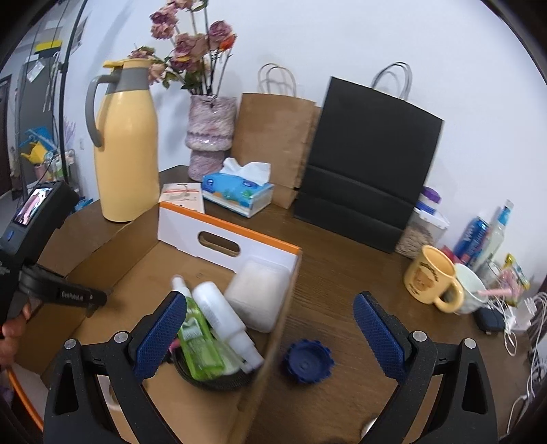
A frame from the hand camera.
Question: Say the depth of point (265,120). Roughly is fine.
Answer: Close to 18 inches.

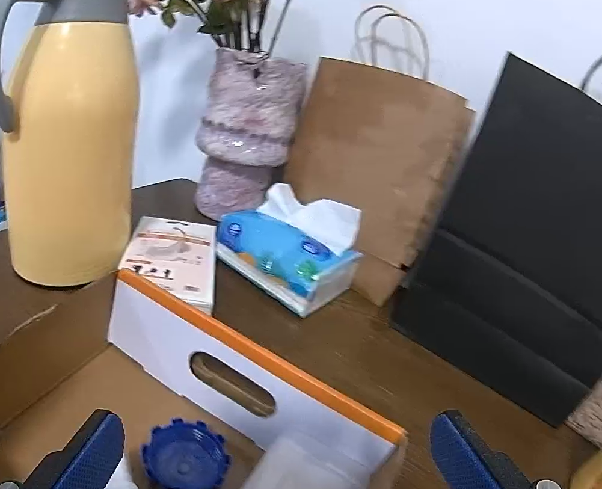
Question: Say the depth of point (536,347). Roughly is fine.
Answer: Close to 13 inches.

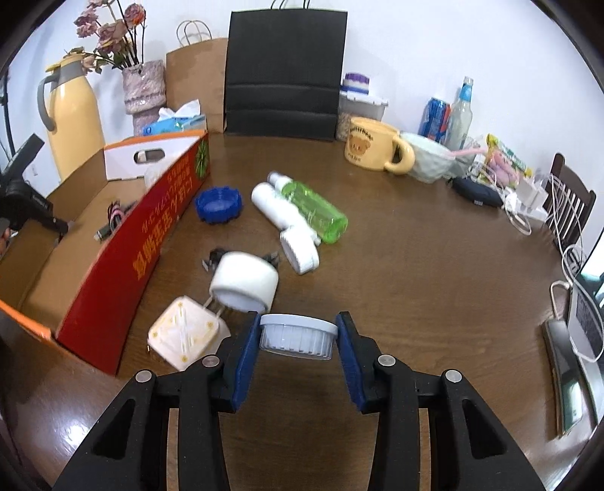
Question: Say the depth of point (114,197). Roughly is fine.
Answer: Close to 11 inches.

